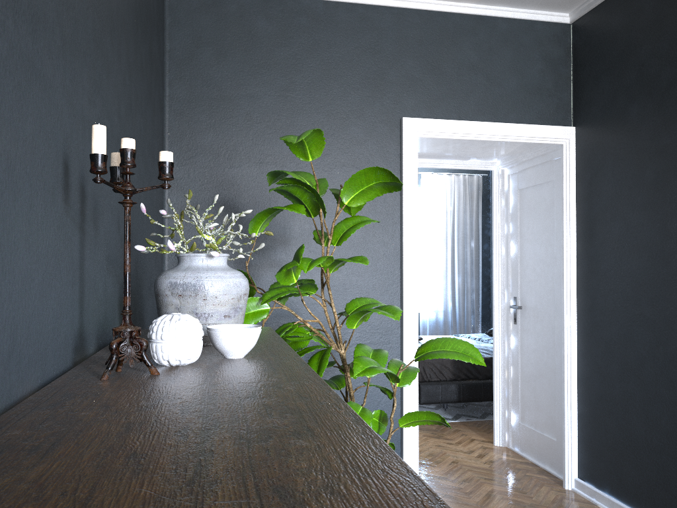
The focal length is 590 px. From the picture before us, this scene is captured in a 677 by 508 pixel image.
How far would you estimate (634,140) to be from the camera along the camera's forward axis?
3174 mm

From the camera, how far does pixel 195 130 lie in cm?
326

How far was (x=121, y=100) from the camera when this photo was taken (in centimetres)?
182

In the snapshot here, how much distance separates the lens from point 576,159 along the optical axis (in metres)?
3.68

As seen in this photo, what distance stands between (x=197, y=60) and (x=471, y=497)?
3014mm

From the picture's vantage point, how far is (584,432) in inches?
141

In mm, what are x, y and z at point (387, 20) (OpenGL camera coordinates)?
(294, 1451, -3499)

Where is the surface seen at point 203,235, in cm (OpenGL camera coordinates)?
(-35, 7, -154)

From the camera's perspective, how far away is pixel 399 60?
3.51m

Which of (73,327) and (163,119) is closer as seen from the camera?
(73,327)

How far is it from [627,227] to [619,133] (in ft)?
1.77

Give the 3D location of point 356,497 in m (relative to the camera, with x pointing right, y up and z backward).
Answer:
(0.01, -0.19, -0.48)

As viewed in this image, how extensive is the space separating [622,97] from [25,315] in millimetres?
3295

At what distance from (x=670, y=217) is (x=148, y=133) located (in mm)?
2522

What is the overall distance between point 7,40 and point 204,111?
99.2 inches

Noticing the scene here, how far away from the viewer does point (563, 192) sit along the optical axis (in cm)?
371

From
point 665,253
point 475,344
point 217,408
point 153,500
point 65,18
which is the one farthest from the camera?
point 475,344

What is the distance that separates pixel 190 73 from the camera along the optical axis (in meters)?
3.26

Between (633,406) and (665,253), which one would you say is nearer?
(665,253)

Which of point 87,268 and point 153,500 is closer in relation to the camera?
point 153,500

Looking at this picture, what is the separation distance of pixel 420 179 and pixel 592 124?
16.6 ft

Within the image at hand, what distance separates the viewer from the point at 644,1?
3099 mm

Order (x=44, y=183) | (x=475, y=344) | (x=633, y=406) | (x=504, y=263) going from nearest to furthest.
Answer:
(x=44, y=183), (x=633, y=406), (x=504, y=263), (x=475, y=344)
